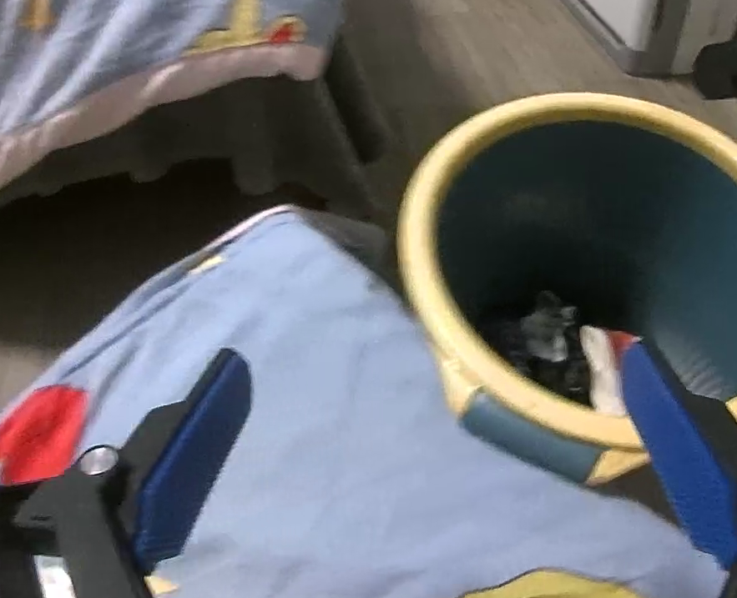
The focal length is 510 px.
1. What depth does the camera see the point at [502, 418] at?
22.2 cm from the camera.
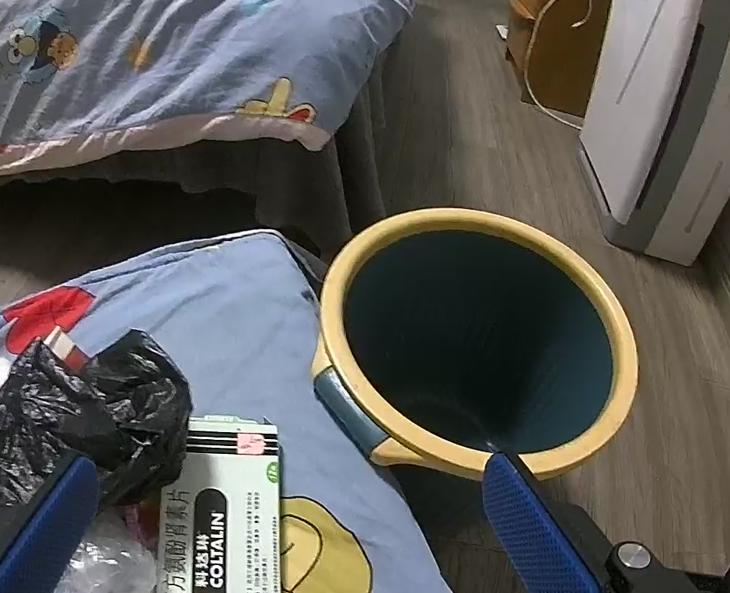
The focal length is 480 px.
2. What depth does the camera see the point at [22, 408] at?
21.1 cm from the camera.
